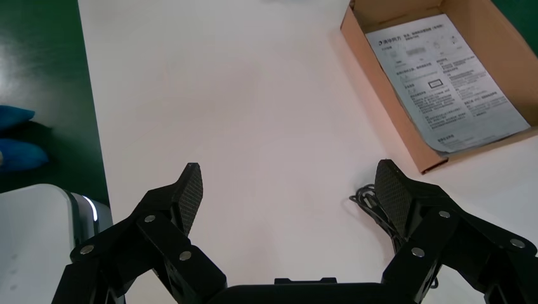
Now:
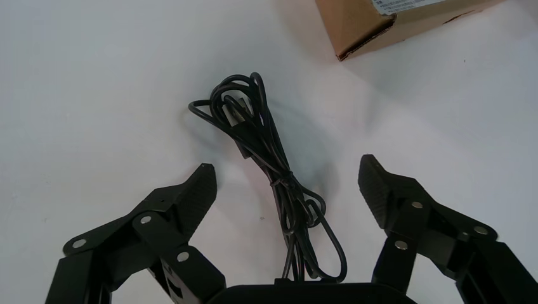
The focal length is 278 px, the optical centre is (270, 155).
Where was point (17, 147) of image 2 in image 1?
[276, 221]
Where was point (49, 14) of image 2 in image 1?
[290, 165]
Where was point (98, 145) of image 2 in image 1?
[307, 222]
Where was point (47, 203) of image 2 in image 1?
[286, 248]
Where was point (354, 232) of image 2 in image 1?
[448, 285]
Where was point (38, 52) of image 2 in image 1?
[285, 180]
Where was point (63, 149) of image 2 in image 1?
[293, 223]
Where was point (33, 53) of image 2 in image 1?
[284, 181]
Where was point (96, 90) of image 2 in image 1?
[307, 196]
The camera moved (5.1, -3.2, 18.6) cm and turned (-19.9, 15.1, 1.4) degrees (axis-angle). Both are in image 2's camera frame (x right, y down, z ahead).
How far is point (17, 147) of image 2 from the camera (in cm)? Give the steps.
Same point in image 1: (276, 221)
Lens distortion: small
With the camera's turn undone = (276, 221) rotated by (19.9, -15.1, -1.4) degrees = (202, 124)
Shift in x = 202 - 17 = 185 px
Pixels from centre = 202 - 270 = -68 px
Depth = (focal length × move right - pixels from centre × move ahead) / shift = (278 × 5.1 - (-68) × 18.6) / 185 = (1417.8 - (-1264.8)) / 185 = 2682.6 / 185 = 14.5 cm
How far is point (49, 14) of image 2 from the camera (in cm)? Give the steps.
Same point in image 1: (290, 165)
Lens distortion: small
With the camera's turn undone = (290, 165) rotated by (19.9, -15.1, -1.4) degrees = (213, 65)
Shift in x = 213 - 49 = 164 px
Pixels from centre = 213 - 270 = -57 px
Depth = (focal length × move right - pixels from centre × move ahead) / shift = (278 × 5.1 - (-57) × 18.6) / 164 = (1417.8 - (-1060.2)) / 164 = 2478 / 164 = 15.1 cm
